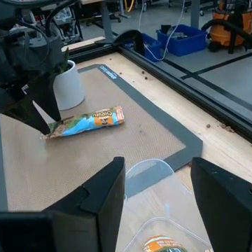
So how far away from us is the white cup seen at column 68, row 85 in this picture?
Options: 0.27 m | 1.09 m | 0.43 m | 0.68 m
0.43 m
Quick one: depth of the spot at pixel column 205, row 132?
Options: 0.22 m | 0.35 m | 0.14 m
0.35 m
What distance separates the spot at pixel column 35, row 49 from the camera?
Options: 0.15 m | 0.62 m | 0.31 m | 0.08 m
0.31 m
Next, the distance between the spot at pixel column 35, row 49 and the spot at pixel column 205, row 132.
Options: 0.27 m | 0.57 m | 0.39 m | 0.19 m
0.27 m
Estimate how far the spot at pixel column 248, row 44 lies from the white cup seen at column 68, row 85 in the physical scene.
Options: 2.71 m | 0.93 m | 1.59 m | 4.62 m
2.71 m
